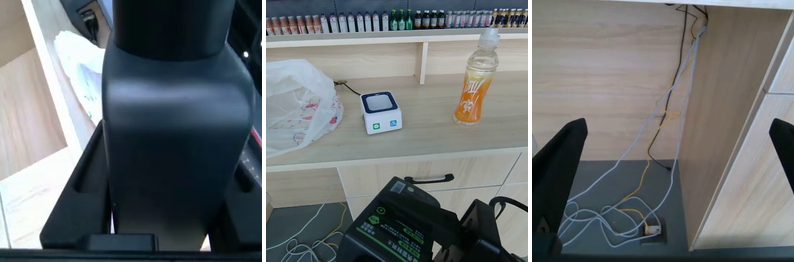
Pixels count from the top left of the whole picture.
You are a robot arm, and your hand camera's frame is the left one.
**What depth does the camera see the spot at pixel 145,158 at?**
0.061 meters

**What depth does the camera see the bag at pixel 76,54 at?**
0.500 meters

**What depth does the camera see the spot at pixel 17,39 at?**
1.084 meters

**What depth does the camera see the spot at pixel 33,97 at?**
1.075 meters

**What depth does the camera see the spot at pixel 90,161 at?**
0.094 meters

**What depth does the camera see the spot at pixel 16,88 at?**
1.118 meters

